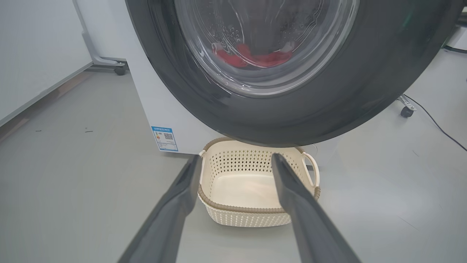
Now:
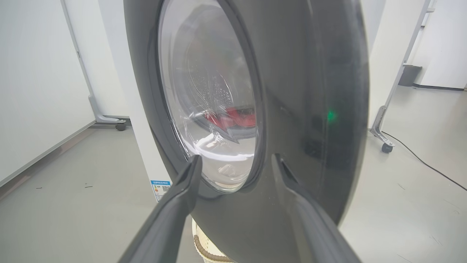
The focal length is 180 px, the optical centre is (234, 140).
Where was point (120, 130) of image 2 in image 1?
[119, 74]
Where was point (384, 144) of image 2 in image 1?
[405, 108]
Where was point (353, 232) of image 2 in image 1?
[357, 192]
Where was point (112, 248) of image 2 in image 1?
[115, 192]
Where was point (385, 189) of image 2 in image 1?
[398, 154]
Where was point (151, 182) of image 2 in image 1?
[152, 128]
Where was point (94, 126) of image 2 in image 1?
[92, 69]
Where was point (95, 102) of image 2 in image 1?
[89, 40]
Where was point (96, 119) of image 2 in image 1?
[93, 60]
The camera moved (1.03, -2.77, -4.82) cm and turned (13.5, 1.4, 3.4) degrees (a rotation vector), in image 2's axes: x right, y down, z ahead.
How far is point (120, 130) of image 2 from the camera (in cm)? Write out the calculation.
In image 1: (119, 74)
Lens distortion: small
Corrected for the turn = (119, 74) rotated by (-13.5, -1.4, -3.4) degrees = (116, 125)
Shift in y = 125 − 130 = -5 px, too small to triangulate
Depth ≈ 97.5 cm
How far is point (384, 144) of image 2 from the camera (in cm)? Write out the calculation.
In image 1: (405, 108)
Lens distortion: too large to triangulate
Depth ≈ 96.3 cm
